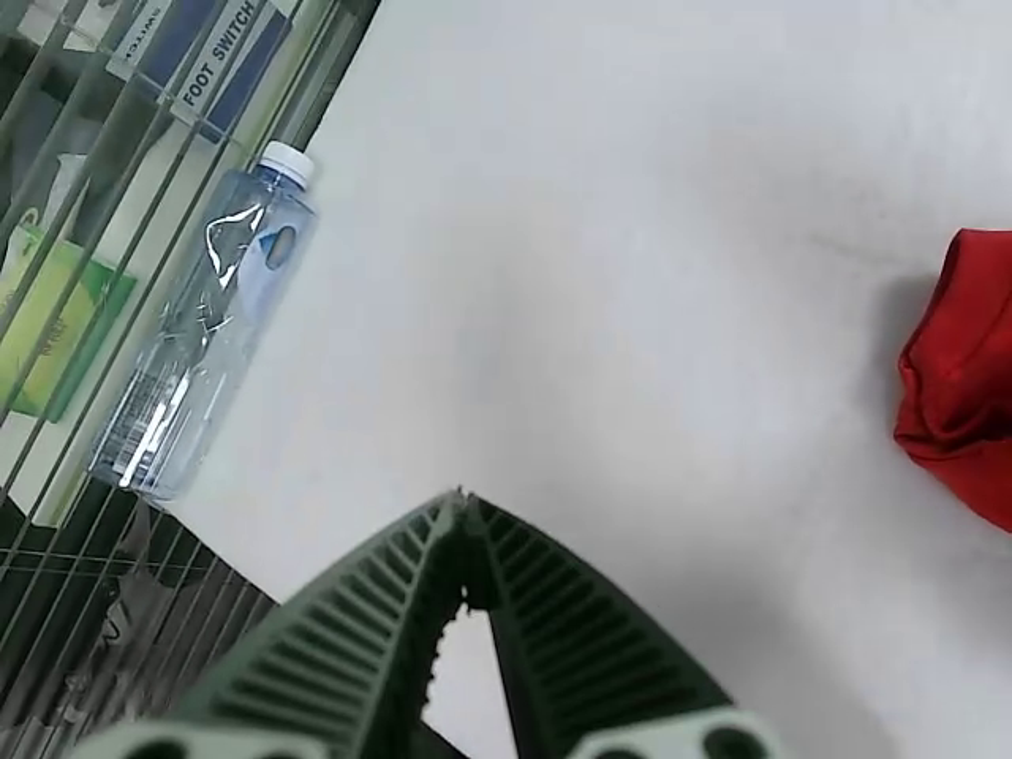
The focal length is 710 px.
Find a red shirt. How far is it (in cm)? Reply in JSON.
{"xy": [965, 381], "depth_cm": 24.4}
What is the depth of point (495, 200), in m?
0.408
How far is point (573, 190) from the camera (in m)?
0.383
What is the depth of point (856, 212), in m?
0.306
